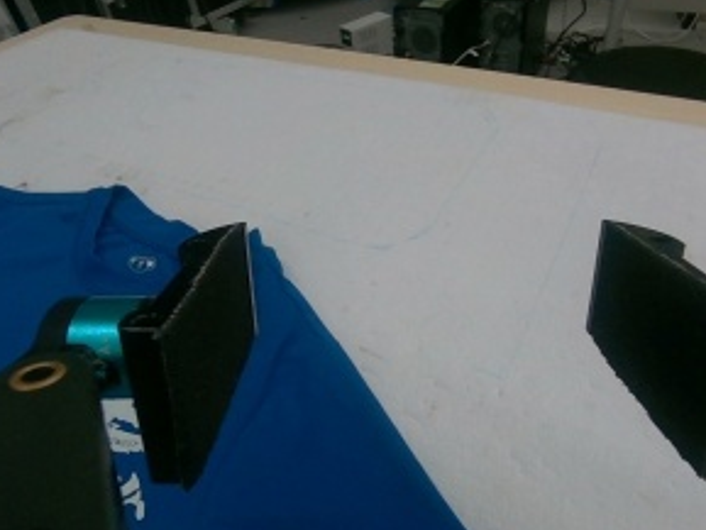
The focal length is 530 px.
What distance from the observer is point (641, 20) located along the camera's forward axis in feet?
6.75

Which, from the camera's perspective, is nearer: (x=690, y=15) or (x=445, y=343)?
(x=445, y=343)

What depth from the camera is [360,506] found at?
195 millimetres

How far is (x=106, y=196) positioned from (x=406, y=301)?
21.5cm

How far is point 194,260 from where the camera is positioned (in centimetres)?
9.0

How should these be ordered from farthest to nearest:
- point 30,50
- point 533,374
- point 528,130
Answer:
point 30,50
point 528,130
point 533,374

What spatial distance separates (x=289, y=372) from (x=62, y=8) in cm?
209.9

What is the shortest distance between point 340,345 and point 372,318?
22 mm

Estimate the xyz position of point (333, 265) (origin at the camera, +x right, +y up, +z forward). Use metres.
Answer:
(-0.011, 0.000, 0.294)

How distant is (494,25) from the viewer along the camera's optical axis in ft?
5.27

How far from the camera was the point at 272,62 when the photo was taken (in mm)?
512

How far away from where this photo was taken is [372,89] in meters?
0.45

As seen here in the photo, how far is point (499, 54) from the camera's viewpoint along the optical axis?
5.436ft

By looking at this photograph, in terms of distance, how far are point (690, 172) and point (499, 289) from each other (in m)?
0.16

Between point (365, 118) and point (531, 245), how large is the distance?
7.19 inches

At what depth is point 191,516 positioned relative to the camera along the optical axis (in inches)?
7.83

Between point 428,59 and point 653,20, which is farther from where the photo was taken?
point 653,20

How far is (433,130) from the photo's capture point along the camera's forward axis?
0.39 metres

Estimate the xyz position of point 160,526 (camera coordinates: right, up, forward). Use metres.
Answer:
(-0.071, -0.096, 0.198)

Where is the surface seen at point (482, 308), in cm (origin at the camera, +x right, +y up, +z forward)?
(6.3, -2.1, 25.8)

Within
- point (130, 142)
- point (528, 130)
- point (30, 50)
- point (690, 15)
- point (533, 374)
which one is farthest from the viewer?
point (690, 15)

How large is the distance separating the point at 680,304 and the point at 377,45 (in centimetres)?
201.0

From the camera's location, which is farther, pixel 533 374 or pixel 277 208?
pixel 277 208
